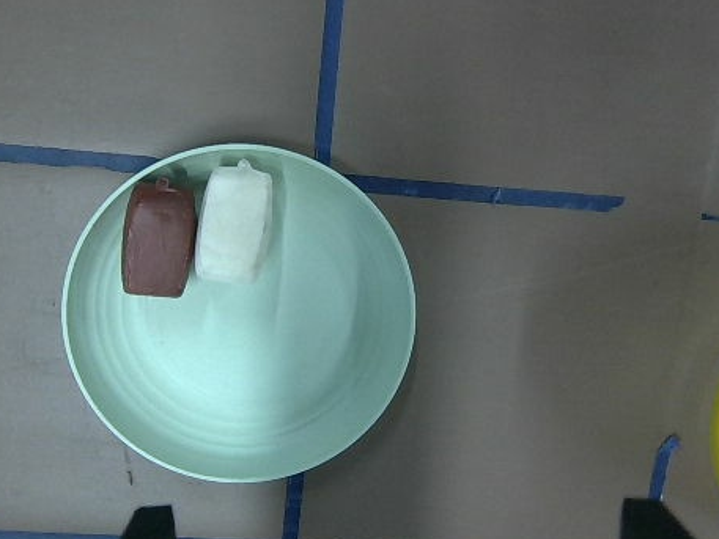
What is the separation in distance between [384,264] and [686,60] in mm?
218

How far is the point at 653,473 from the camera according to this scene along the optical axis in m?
0.489

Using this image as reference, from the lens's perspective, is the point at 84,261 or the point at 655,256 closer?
the point at 84,261

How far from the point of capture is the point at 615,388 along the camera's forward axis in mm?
475

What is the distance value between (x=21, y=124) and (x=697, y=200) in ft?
1.323

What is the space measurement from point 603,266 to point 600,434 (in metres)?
0.112

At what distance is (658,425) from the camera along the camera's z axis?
19.00 inches

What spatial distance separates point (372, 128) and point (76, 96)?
0.168 m

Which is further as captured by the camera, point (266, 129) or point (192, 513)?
point (192, 513)

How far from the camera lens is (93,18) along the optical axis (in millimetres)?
397

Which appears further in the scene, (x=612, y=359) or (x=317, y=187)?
(x=612, y=359)

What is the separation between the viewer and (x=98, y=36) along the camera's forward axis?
399 mm

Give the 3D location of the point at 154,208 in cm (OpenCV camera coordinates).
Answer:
(-10.6, -3.2, 37.6)

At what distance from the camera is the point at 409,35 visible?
41.8cm

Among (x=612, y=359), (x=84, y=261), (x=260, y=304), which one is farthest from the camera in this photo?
(x=612, y=359)

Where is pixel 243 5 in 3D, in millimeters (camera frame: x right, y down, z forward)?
(-65, -148, 404)

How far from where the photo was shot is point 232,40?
40.7cm

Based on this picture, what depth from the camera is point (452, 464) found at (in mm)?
473

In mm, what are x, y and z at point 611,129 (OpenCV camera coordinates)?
(151, -84, 441)

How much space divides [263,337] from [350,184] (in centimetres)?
10.8

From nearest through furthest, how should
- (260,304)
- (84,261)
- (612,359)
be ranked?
(84,261) → (260,304) → (612,359)

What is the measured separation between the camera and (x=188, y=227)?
0.383 m

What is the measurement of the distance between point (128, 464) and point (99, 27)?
10.23 inches
